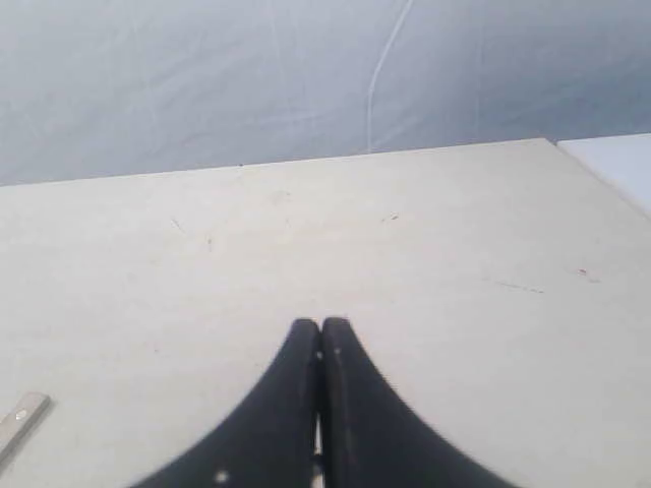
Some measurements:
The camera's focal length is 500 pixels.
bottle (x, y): no bottle visible
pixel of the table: (x=427, y=255)
